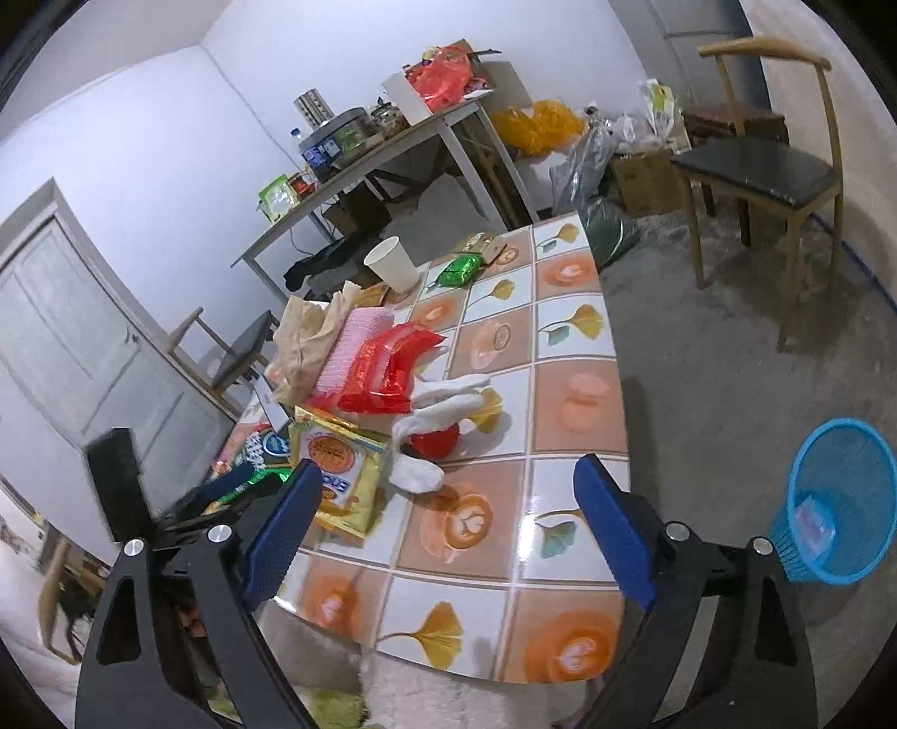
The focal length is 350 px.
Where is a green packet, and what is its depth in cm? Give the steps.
Pixel: (460, 270)
Opposite edges: (446, 287), (478, 255)
Apparent size = sqrt((478 - 446)^2 + (287 - 255)^2) = 45 px
True size ≈ 6.9 cm
Distance from the camera = focal length * true size / apparent size = 350 * 6.9 / 45 = 53.7 cm
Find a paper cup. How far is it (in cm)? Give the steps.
Pixel: (393, 264)
Opposite edges: (382, 280), (407, 254)
Apparent size = sqrt((407 - 382)^2 + (280 - 254)^2) = 36 px
True size ≈ 6.2 cm
Distance from the camera = focal length * true size / apparent size = 350 * 6.2 / 36 = 60.3 cm
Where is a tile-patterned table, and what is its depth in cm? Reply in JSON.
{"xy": [578, 393], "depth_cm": 27.3}
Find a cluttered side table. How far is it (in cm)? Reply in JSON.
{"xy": [359, 163], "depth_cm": 88.7}
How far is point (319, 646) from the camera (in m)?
0.239
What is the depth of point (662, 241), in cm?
106.8
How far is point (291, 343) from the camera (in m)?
0.337
